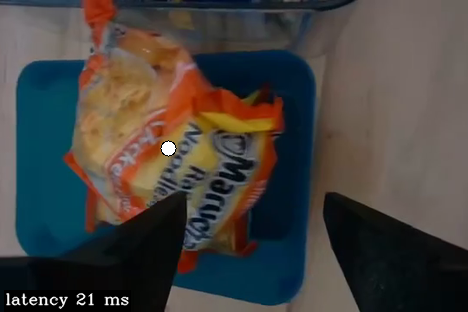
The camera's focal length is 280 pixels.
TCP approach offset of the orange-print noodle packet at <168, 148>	1.7 cm
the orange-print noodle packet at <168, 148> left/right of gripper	Left
